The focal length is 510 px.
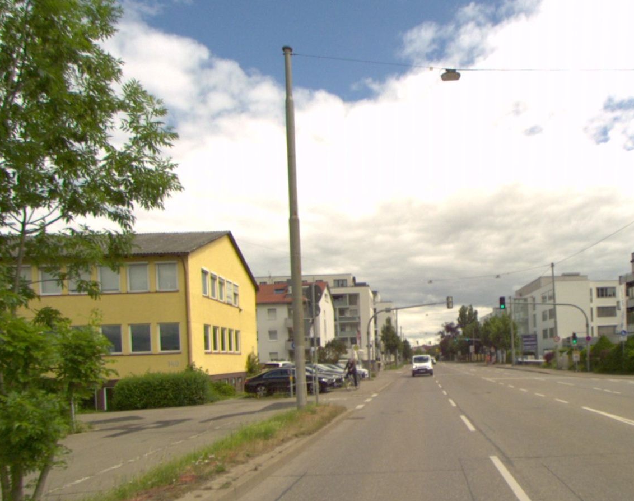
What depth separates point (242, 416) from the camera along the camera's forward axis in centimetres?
1892

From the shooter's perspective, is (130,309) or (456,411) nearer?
(456,411)

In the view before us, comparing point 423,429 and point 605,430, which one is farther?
point 423,429

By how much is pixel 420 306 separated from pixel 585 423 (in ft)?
98.8

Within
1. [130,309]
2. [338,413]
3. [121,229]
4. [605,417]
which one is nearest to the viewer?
[121,229]

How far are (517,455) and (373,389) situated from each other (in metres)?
19.3

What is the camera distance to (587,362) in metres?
36.8

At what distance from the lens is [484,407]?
49.7ft

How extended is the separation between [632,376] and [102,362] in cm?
3172

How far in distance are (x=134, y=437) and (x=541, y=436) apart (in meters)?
11.8

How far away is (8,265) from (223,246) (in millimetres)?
31306

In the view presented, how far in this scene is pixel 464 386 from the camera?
25.7 meters

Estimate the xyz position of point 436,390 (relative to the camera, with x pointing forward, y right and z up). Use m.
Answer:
(24.18, 5.92, -6.88)

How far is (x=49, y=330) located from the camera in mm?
5206

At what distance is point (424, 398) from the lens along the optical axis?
20.3 meters

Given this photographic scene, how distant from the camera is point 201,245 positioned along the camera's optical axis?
3204 centimetres

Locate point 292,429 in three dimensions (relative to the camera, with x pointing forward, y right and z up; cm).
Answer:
(1101, -55, -390)

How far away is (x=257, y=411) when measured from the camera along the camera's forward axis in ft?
66.6

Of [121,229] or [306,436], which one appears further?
[306,436]

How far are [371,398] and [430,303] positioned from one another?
62.6 ft

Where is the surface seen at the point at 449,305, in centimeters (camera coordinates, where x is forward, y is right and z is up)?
(4008, 1070, -428)

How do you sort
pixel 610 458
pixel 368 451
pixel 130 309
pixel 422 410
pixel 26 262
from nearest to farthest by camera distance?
pixel 26 262
pixel 610 458
pixel 368 451
pixel 422 410
pixel 130 309

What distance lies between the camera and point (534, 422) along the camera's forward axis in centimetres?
1092
